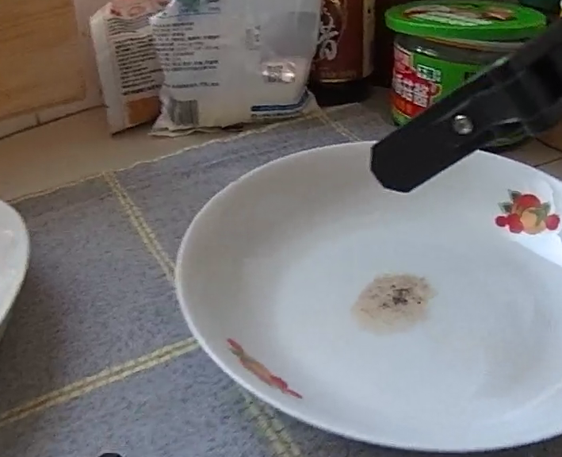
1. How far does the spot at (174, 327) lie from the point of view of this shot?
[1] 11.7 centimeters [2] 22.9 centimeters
2
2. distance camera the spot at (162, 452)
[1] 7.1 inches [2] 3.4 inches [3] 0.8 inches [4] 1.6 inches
1
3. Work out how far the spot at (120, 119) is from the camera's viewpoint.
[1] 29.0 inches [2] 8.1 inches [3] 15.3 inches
3
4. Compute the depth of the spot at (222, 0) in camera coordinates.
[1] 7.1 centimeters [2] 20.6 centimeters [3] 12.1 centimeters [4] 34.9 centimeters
4
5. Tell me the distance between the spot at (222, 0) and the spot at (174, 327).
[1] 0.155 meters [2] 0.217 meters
2
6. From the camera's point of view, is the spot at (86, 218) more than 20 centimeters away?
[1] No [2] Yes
2
